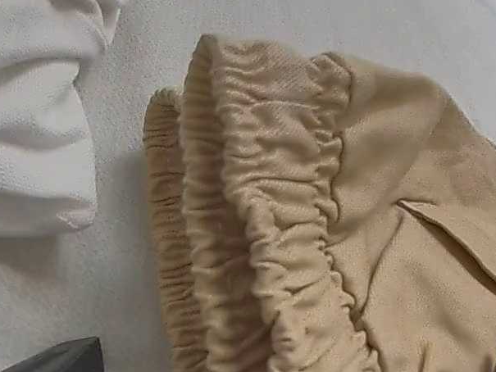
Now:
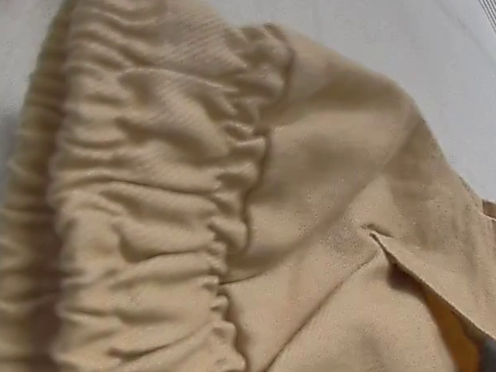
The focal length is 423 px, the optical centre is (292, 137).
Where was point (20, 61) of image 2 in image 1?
[123, 118]
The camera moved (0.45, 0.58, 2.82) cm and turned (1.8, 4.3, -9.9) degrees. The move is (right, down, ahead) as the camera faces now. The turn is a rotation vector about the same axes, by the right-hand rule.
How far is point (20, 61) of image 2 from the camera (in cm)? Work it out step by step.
Match in image 1: (123, 118)
Lens distortion: too large to triangulate
Depth ≈ 7.9 cm
